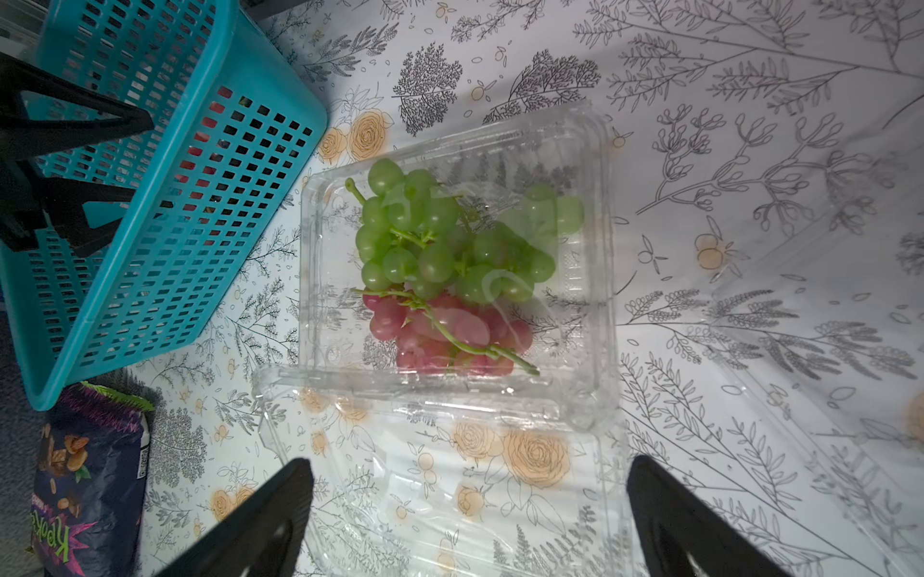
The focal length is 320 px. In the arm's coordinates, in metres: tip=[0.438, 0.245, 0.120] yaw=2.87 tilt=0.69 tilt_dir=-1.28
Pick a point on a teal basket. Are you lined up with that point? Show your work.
Teal basket: at (184, 58)
Spot straight below the gripper: (539, 401)
Gap right in the picture ≈ -0.340 m
Gap up in the picture ≈ 0.285 m
Picture right, in the arm's axes = (cos(yaw), sin(yaw)) = (cos(2.87), sin(2.87)) = (-0.963, 0.268)
Picture up, in the arm's axes = (-sin(yaw), cos(yaw)) = (-0.268, -0.963)
Move = gap right × picture right + gap up × picture up = -0.340 × (-0.963, 0.268) + 0.285 × (-0.268, -0.963) = (0.251, -0.366) m
Target = tip + move = (0.438, 0.245) + (0.251, -0.366) = (0.689, -0.121) m
Distance to move = √(0.251² + (-0.366)²) = 0.444 m
Lined up (within 0.02 m)? 0.444 ≥ 0.02, so no
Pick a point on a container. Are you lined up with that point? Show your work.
Container: at (534, 155)
Spot straight below the gripper: (539, 401)
Gap right in the picture ≈ -0.001 m
Gap up in the picture ≈ 0.141 m
Picture right, in the arm's axes = (cos(yaw), sin(yaw)) = (cos(2.87), sin(2.87)) = (-0.963, 0.268)
Picture up, in the arm's axes = (-sin(yaw), cos(yaw)) = (-0.268, -0.963)
Move = gap right × picture right + gap up × picture up = -0.001 × (-0.963, 0.268) + 0.141 × (-0.268, -0.963) = (-0.037, -0.136) m
Target = tip + move = (0.438, 0.245) + (-0.037, -0.136) = (0.401, 0.109) m
Distance to move = √((-0.037)² + (-0.136)²) = 0.141 m
Lined up (within 0.02 m)? 0.141 ≥ 0.02, so no
